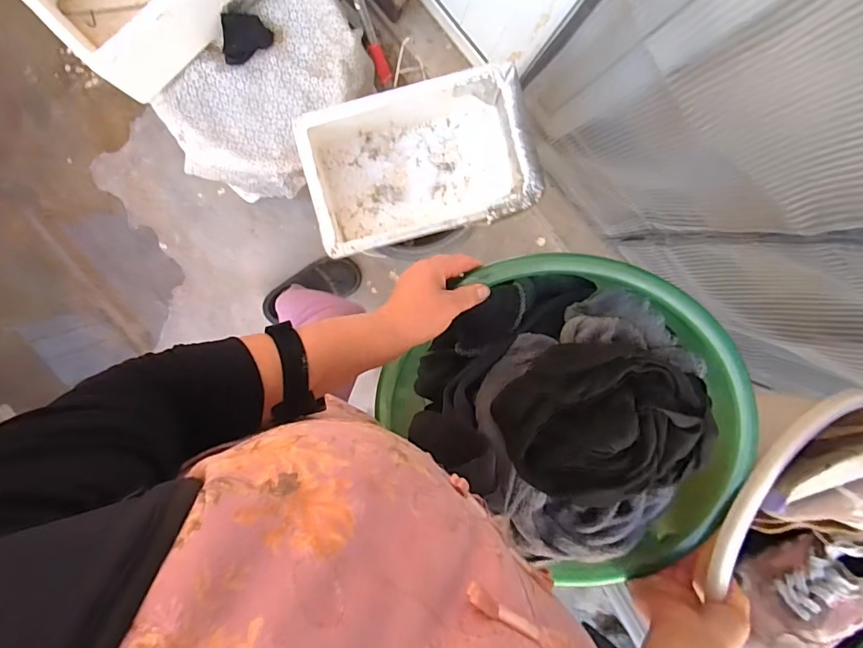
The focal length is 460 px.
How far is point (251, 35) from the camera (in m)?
1.015
